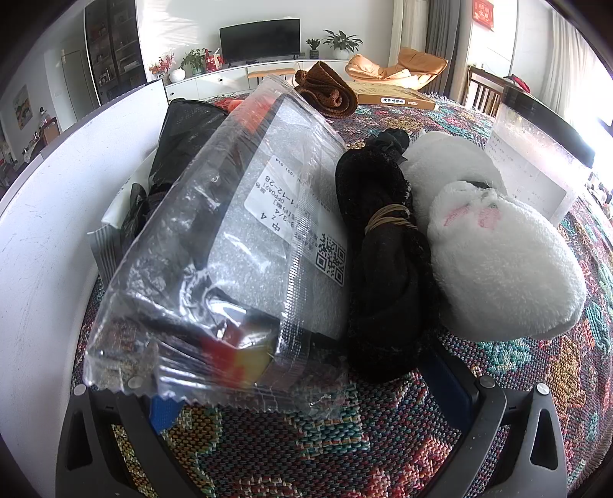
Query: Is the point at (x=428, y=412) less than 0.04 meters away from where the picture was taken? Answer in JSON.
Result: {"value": false}
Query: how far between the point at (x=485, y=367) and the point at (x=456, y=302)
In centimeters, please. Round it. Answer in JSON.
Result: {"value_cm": 7}
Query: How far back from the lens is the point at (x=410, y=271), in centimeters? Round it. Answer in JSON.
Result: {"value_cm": 8}
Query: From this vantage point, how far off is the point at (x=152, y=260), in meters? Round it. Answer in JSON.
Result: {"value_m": 0.05}
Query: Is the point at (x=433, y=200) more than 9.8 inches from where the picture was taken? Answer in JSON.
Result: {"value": false}
